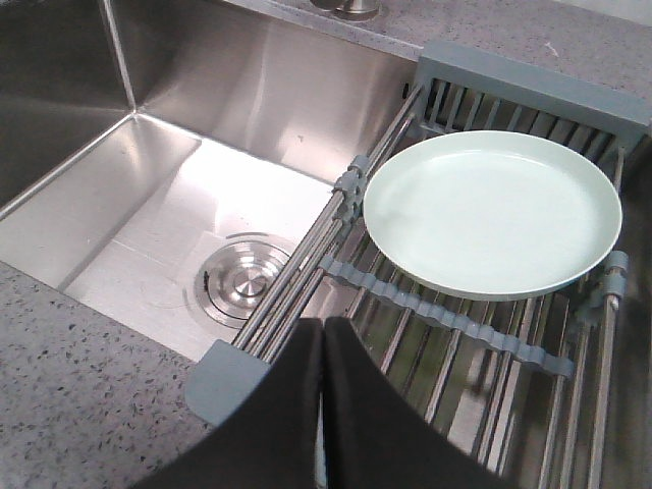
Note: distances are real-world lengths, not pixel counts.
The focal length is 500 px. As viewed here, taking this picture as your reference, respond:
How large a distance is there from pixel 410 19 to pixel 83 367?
427 millimetres

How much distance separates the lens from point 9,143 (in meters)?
0.52

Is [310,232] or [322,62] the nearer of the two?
[310,232]

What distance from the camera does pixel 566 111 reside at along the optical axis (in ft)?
1.39

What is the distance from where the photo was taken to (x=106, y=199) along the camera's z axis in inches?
22.37

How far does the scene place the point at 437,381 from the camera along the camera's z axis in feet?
1.04

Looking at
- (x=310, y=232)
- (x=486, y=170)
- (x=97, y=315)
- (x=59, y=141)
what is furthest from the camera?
(x=59, y=141)

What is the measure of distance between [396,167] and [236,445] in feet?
1.19

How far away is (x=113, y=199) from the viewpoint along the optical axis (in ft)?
1.87

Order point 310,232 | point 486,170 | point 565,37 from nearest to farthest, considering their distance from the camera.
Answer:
point 310,232 < point 486,170 < point 565,37

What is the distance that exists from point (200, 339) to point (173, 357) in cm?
23.9

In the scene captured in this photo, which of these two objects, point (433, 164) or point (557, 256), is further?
point (433, 164)

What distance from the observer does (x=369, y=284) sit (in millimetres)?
368

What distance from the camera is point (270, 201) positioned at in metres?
0.58

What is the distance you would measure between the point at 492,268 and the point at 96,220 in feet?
1.37

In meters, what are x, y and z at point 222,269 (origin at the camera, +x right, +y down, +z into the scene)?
(-0.109, 0.039, 0.512)

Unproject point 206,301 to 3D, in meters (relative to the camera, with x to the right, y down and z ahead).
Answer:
(-0.120, 0.068, 0.488)

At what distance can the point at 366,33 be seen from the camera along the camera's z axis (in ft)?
1.55

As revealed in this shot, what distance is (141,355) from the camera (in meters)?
0.23

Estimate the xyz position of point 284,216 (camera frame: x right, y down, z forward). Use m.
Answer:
(-0.050, -0.017, 0.566)

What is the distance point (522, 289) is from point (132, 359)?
23.4cm

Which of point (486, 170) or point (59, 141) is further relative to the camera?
point (59, 141)

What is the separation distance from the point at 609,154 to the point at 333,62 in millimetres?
265
